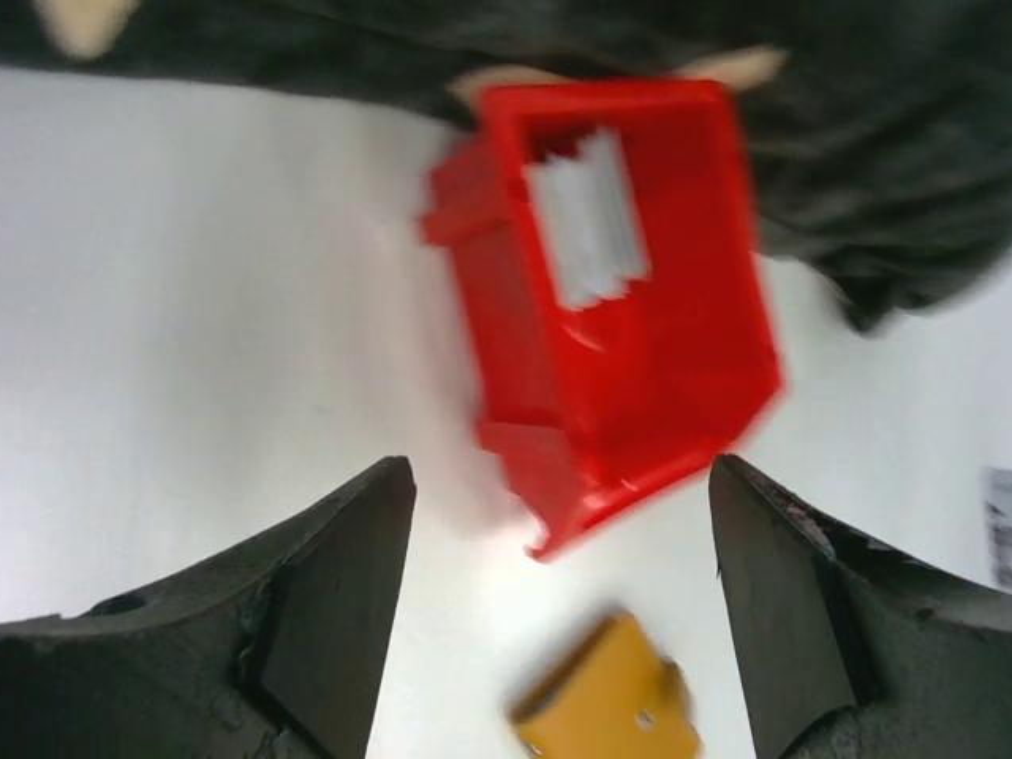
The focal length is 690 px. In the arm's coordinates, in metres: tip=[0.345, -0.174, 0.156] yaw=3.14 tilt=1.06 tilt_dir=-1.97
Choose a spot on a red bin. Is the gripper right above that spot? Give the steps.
Red bin: at (630, 383)
Going straight down, the gripper lands at: (351, 446)
Gap right in the picture: about 0.141 m
Gap up in the picture: about 0.027 m
Picture right, in the arm's axes = (cos(yaw), sin(yaw)) = (cos(3.14), sin(3.14)) = (-1.000, 0.002)
Picture up, in the arm's axes = (-sin(yaw), cos(yaw)) = (-0.002, -1.000)
Move = gap right * picture right + gap up * picture up = 0.141 * (-1.000, 0.002) + 0.027 * (-0.002, -1.000) = (-0.141, -0.027) m
Target = tip + move = (0.345, -0.174) + (-0.141, -0.027) = (0.204, -0.201) m
Length of the move = sqrt((-0.141)^2 + (-0.027)^2) = 0.144 m
Lined up (within 0.02 m)? 0.144 >= 0.02, so no
